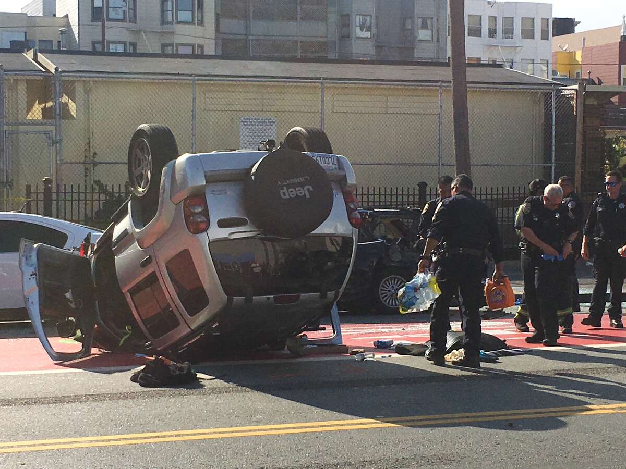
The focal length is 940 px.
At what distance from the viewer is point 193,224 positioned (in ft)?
24.9

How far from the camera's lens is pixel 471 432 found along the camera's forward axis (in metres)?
6.38

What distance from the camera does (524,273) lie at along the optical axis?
10.7 meters

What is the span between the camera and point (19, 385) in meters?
7.93

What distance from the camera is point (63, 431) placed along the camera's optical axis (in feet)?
20.9

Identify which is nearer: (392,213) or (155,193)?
(155,193)

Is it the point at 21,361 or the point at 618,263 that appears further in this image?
the point at 618,263

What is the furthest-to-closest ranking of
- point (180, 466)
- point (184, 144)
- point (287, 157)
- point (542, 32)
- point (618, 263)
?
point (542, 32) > point (184, 144) > point (618, 263) > point (287, 157) > point (180, 466)

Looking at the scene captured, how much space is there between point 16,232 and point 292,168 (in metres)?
5.42

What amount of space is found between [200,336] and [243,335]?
19.2 inches

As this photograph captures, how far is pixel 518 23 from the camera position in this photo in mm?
78750

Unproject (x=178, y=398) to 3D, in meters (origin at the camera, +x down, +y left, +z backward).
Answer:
(1.29, 1.05, -7.38)

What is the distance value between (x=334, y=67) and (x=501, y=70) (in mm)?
5513

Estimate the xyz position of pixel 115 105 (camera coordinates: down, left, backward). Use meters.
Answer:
(-3.50, 5.33, -25.47)

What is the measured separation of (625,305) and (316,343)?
23.2ft

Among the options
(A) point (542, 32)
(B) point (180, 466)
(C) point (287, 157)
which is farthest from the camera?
(A) point (542, 32)

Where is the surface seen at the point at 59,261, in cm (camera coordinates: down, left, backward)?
(26, 240, -891)

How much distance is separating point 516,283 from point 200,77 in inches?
305

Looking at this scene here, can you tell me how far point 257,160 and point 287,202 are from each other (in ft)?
1.49

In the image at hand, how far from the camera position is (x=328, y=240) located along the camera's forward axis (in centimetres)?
821

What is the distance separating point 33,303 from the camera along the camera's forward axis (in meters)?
8.59

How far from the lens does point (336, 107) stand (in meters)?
26.8
